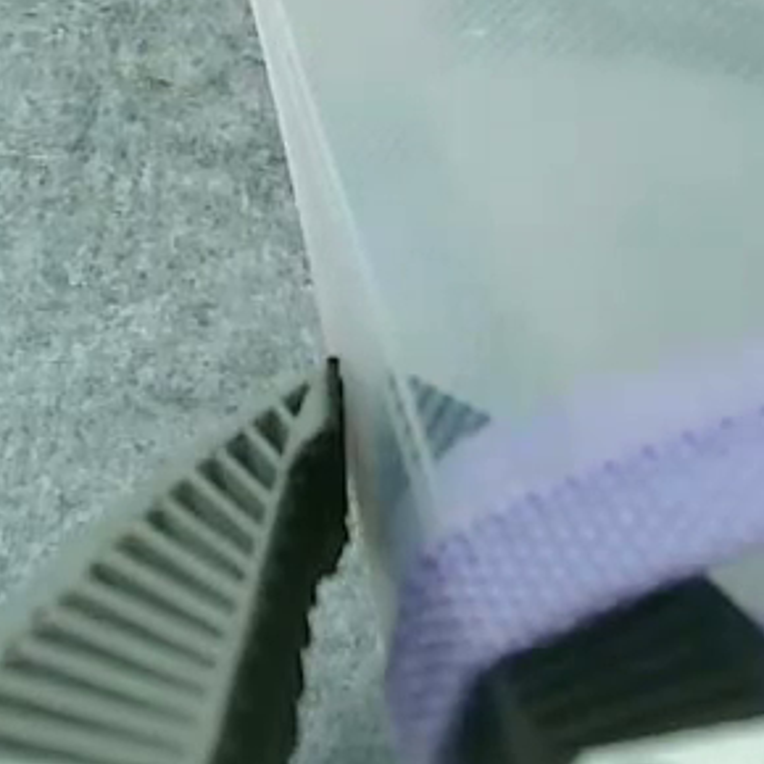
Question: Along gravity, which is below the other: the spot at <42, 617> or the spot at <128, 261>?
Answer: The spot at <128, 261>

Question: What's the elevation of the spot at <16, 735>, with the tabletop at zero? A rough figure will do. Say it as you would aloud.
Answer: Nineteen centimetres

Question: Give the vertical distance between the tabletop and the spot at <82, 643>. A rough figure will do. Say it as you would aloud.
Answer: Eighteen centimetres

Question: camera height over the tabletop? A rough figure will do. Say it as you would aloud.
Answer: Twenty-seven centimetres

